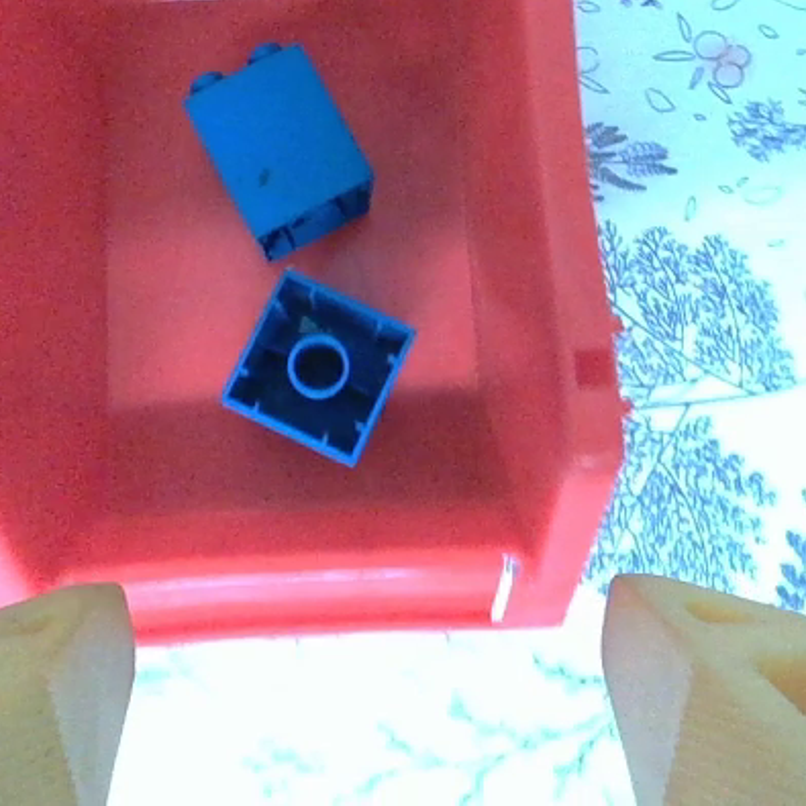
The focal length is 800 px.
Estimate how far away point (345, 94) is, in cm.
22.1
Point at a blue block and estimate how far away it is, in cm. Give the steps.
Location: (292, 164)
Edge pixels: (241, 71), (327, 233)
Size in the image = √((327 - 241)² + (233 - 71)²) = 183 px
True size ≈ 4.6 cm
Depth = focal length × true size / size in the image = 800 × 4.6 / 183 = 20.1 cm
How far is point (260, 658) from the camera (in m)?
0.206
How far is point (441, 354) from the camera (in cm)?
21.2
